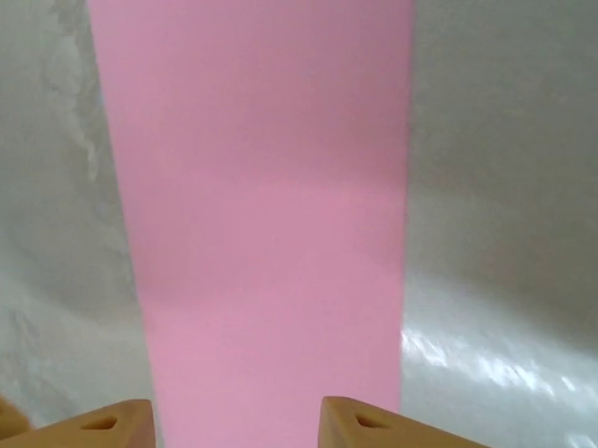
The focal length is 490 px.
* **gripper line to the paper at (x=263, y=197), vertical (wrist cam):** up: 2.4 cm
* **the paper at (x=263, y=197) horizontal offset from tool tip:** right: 0.6 cm
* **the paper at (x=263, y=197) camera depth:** 13.4 cm
